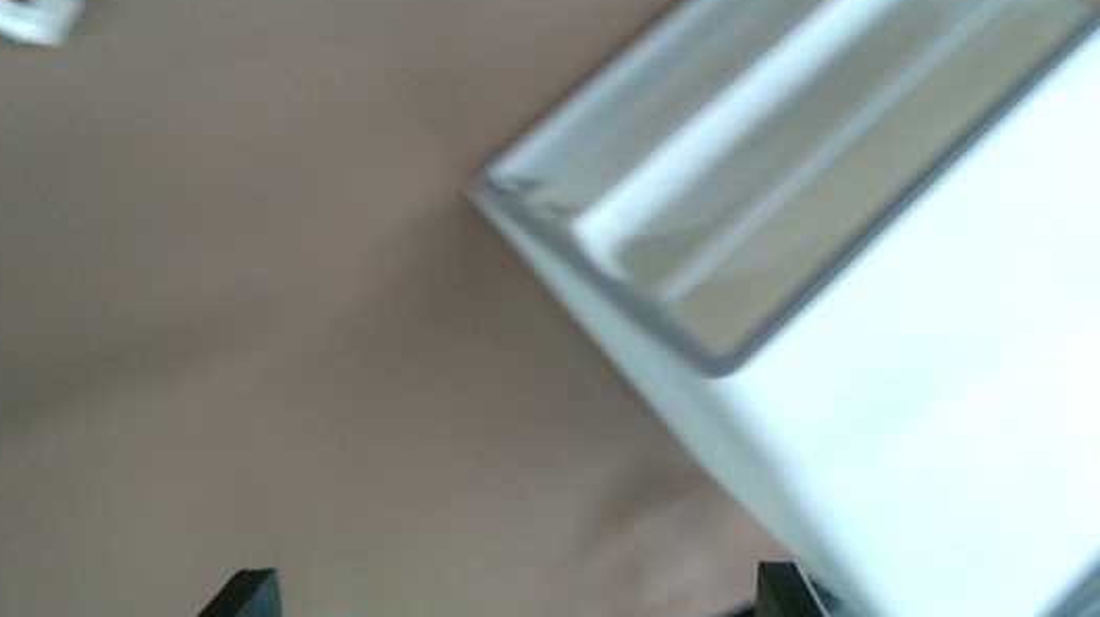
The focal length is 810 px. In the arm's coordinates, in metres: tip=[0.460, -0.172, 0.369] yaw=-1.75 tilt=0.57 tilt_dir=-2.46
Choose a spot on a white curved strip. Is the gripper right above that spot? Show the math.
White curved strip: at (38, 19)
Going straight down, the gripper lands at: (274, 141)
Error right in the picture: about -0.099 m
Error up in the picture: about 0.078 m
Picture right, in the arm's axes = (cos(yaw), sin(yaw)) = (cos(-1.75), sin(-1.75)) = (-0.178, -0.984)
Picture up, in the arm's axes = (-sin(yaw), cos(yaw)) = (0.984, -0.178)
Move = error right * picture right + error up * picture up = -0.099 * (-0.178, -0.984) + 0.078 * (0.984, -0.178) = (0.094, 0.084) m
Target = tip + move = (0.460, -0.172) + (0.094, 0.084) = (0.554, -0.088) m
Length of the move = sqrt(0.094^2 + 0.084^2) = 0.126 m
Lined up (within 0.02 m)? 0.126 >= 0.02, so no
